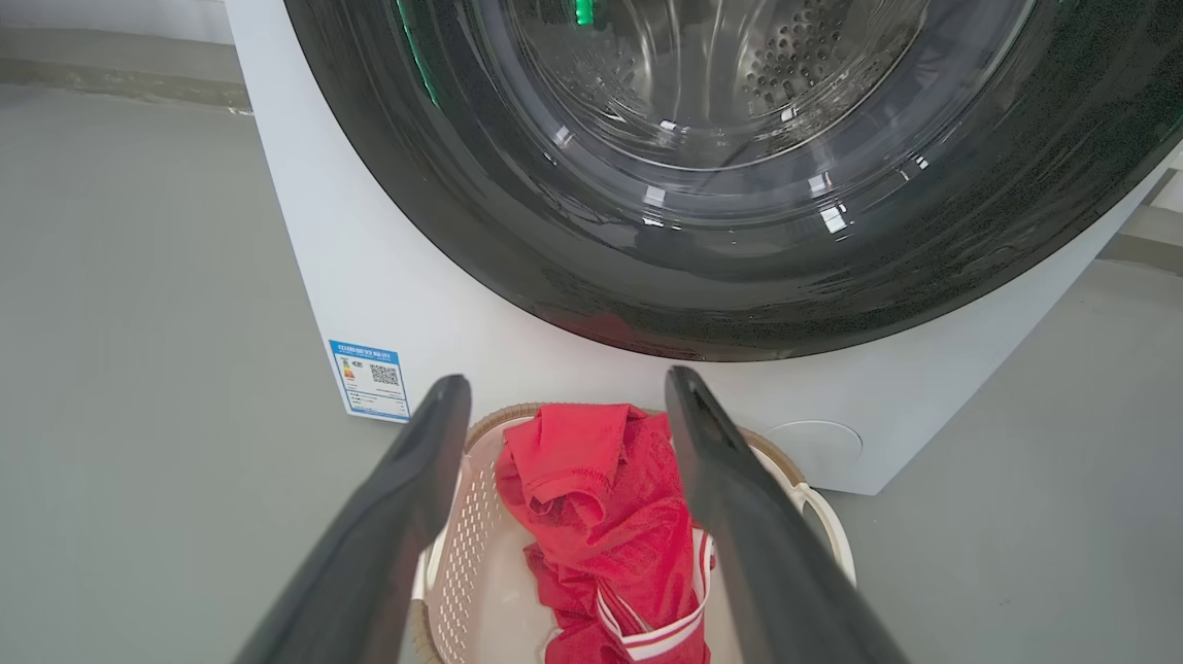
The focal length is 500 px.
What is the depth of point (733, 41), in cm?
28.0
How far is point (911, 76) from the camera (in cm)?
27.1
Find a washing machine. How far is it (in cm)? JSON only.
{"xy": [764, 159], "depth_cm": 31.9}
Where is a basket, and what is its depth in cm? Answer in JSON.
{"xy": [480, 614], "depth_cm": 40.3}
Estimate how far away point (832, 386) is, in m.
0.420
